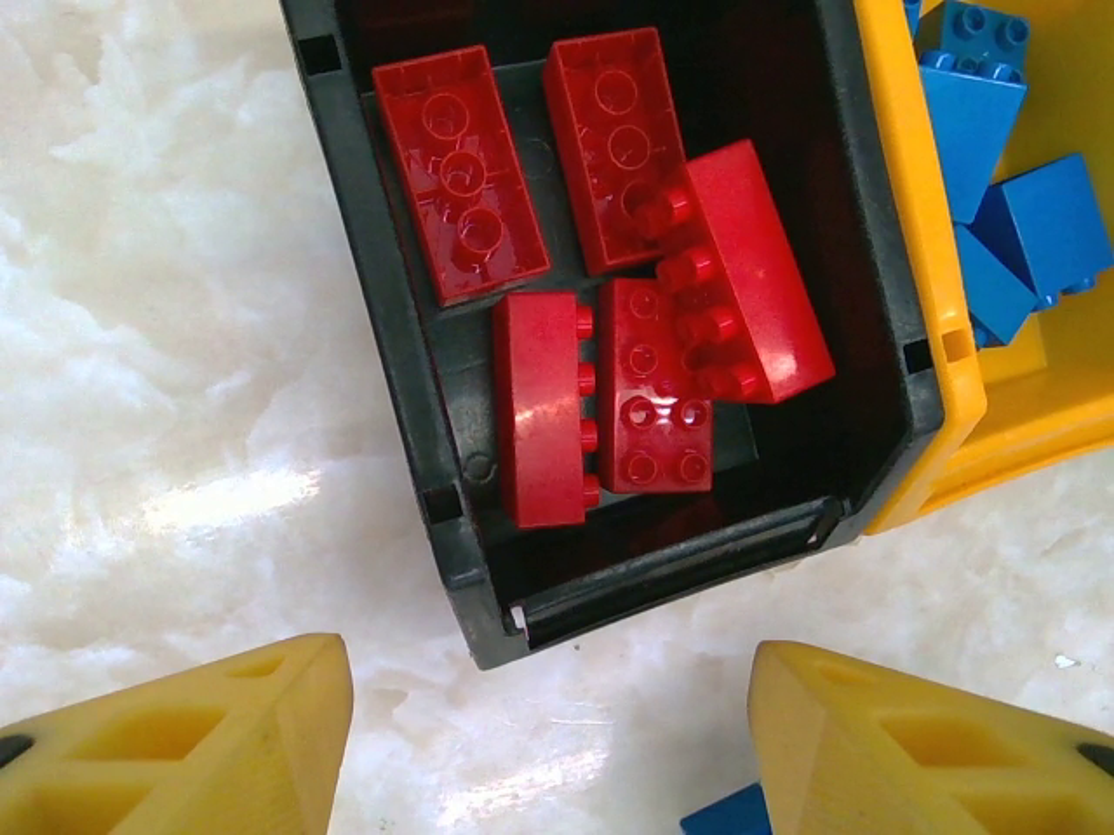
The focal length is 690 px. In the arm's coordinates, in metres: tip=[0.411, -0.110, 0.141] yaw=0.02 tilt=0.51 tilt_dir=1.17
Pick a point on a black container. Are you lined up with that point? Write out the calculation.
Black container: at (768, 70)
Where the gripper would land: (497, 590)
Error right in the image ≈ 0.070 m
Error up in the image ≈ 0.124 m
Image right, in the arm's axes = (cos(yaw), sin(yaw)) = (cos(0.02), sin(0.02)) = (1.000, 0.020)
Image up, in the arm's axes = (-sin(yaw), cos(yaw)) = (-0.020, 1.000)
Move = error right × image right + error up × image up = 0.070 × (1.000, 0.020) + 0.124 × (-0.020, 1.000) = (0.068, 0.125) m
Goal = tip + move = (0.411, -0.110) + (0.068, 0.125) = (0.479, 0.015) m
Distance to move = √(0.068² + 0.125²) = 0.142 m
Lined up (within 0.02 m)? 0.142 ≥ 0.02, so no
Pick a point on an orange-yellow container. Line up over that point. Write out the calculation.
Orange-yellow container: at (1027, 404)
Where the gripper would land: (497, 590)
Error right in the image ≈ 0.179 m
Error up in the image ≈ 0.041 m
Image right, in the arm's axes = (cos(yaw), sin(yaw)) = (cos(0.02), sin(0.02)) = (1.000, 0.020)
Image up, in the arm's axes = (-sin(yaw), cos(yaw)) = (-0.020, 1.000)
Move = error right × image right + error up × image up = 0.179 × (1.000, 0.020) + 0.041 × (-0.020, 1.000) = (0.178, 0.045) m
Goal = tip + move = (0.411, -0.110) + (0.178, 0.045) = (0.589, -0.065) m
Distance to move = √(0.178² + 0.045²) = 0.184 m
Lined up before the move (within 0.02 m)? 0.184 ≥ 0.02, so no
